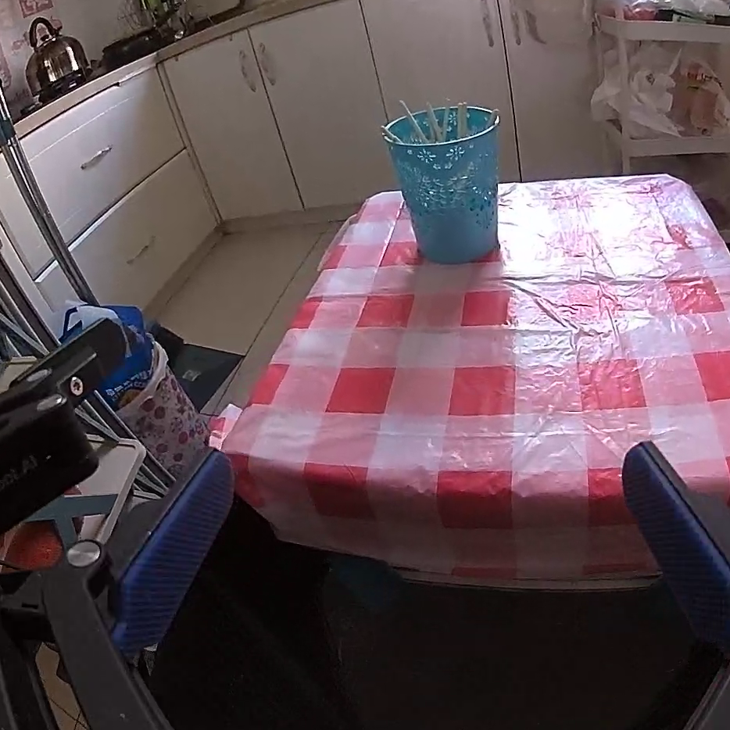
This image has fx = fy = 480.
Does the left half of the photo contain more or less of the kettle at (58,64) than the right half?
More
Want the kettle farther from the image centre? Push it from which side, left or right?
Right
